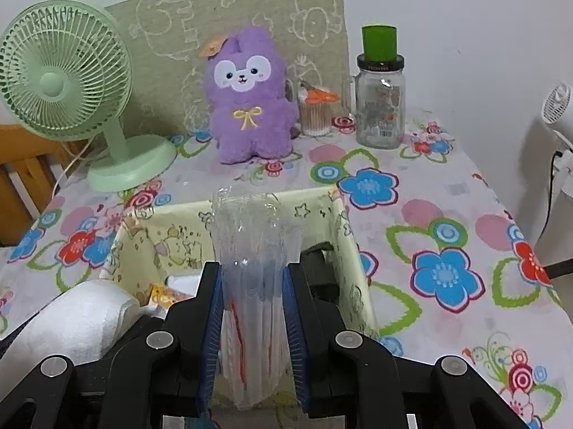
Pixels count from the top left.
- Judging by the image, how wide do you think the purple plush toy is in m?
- about 0.119 metres
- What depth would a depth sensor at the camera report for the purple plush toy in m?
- about 0.510 metres
